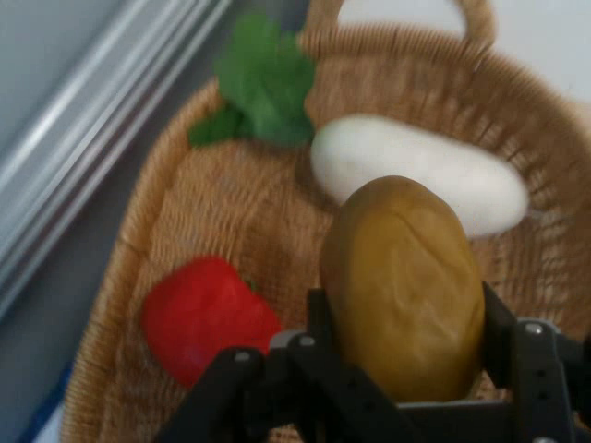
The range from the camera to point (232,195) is 37 cm.
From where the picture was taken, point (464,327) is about 15 cm away.
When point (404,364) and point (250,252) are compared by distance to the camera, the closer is point (404,364).
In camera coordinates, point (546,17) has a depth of 39 cm.
